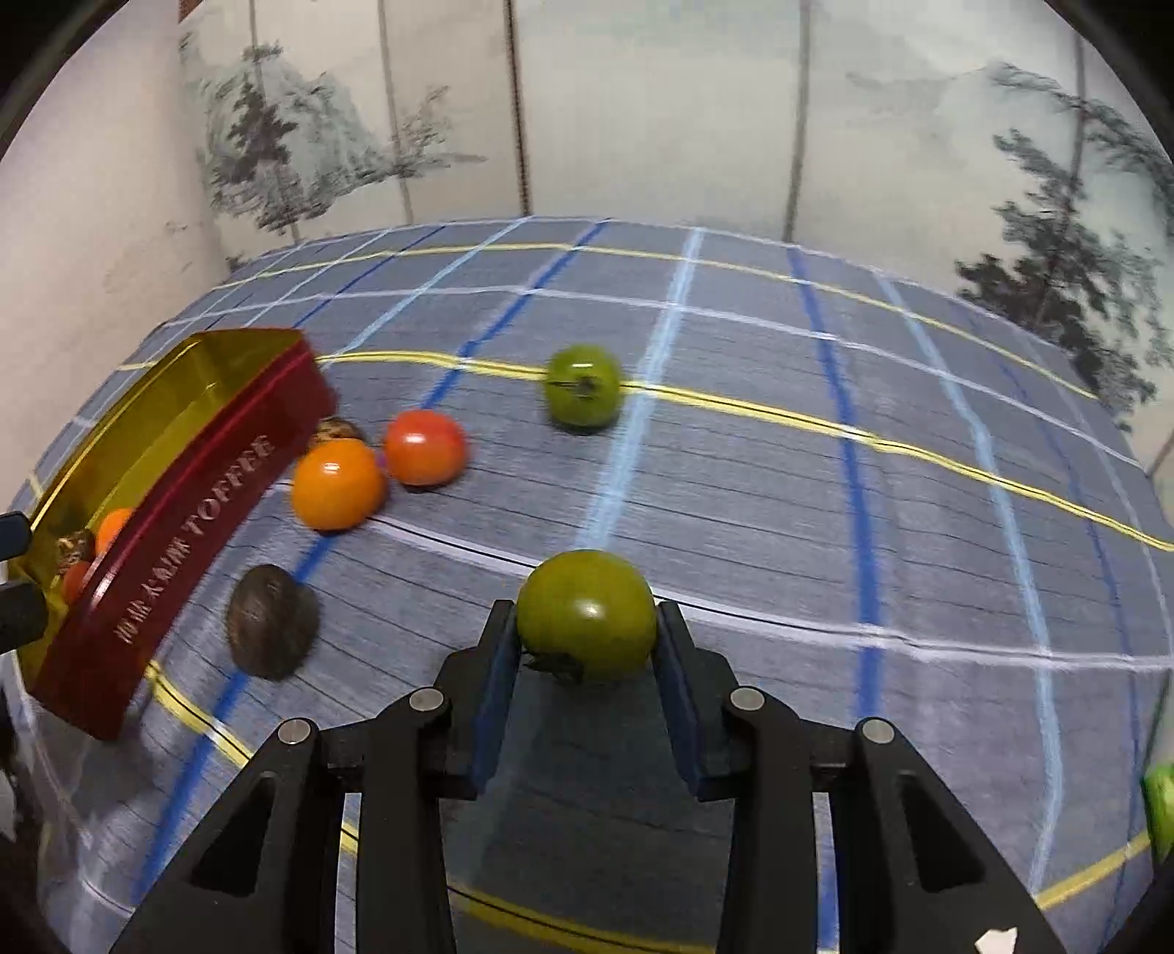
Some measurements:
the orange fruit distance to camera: 15 cm.
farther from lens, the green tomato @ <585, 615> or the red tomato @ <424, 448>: The red tomato.
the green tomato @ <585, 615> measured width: 3 cm.
